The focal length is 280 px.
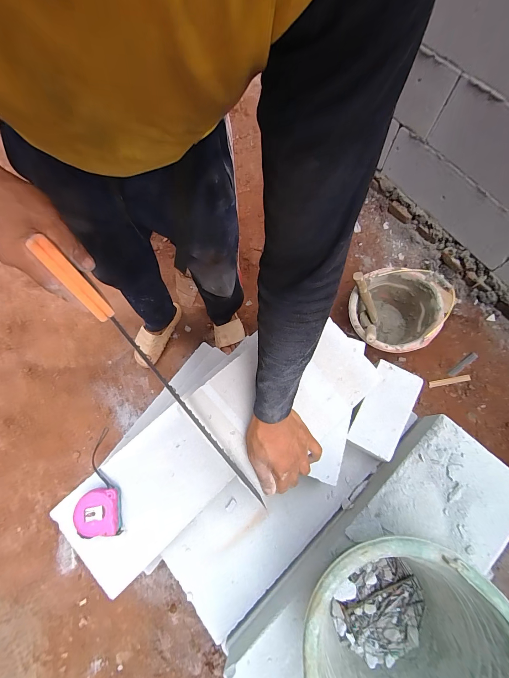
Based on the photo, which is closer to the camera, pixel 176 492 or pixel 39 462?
pixel 176 492

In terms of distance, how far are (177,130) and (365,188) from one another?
0.199m

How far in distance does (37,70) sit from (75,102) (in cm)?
3.4

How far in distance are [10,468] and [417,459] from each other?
4.451 ft

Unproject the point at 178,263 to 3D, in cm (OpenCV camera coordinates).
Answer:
(-18.0, -17.9, 67.4)

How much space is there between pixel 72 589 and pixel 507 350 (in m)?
1.735

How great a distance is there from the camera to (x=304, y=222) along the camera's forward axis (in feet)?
0.758

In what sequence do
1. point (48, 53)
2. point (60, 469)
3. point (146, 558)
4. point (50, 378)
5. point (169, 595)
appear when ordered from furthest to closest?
point (50, 378) → point (60, 469) → point (169, 595) → point (146, 558) → point (48, 53)

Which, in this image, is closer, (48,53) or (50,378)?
(48,53)

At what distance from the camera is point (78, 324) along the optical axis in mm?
1263

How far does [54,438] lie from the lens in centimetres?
110.2

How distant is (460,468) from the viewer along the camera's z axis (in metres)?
0.528

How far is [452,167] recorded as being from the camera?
0.933 metres

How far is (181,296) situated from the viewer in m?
1.277

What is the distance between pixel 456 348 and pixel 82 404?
58.25 inches

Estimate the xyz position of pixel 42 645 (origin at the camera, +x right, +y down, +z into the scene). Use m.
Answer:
(-0.654, 0.946, 0.873)

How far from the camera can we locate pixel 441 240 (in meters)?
1.099

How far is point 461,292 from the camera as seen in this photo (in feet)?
3.639

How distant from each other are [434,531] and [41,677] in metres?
1.222

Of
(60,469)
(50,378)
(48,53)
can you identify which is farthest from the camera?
(50,378)

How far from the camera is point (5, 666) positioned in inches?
33.04

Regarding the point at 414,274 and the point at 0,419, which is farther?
the point at 0,419

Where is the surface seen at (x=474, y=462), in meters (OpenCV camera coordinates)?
(0.413, 0.232, 0.531)
